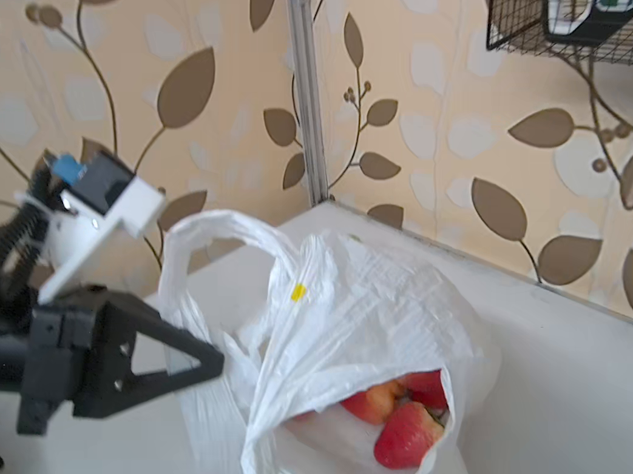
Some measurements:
Relative to the spot at pixel x=355, y=251, the spot at pixel x=602, y=162 is further back by 26.8 centimeters.
Relative to the spot at pixel x=425, y=427, the spot at pixel x=627, y=119 is further back by 10.0 centimeters.
Relative to the spot at pixel x=19, y=211, the spot at pixel x=542, y=94 is further back by 34.3 centimeters.
The distance of the spot at pixel x=355, y=251 from the spot at pixel x=602, y=162 is about 44.6 centimeters.
From where the picture was taken, the spot at pixel x=331, y=440 is about 44.9 centimeters away.
The distance separating the spot at pixel x=19, y=211 and the spot at pixel x=627, y=119 is roughly 62.0 centimeters.
A straight line from the spot at pixel x=425, y=427 to the spot at pixel x=542, y=94 would be 43.9 centimeters long.
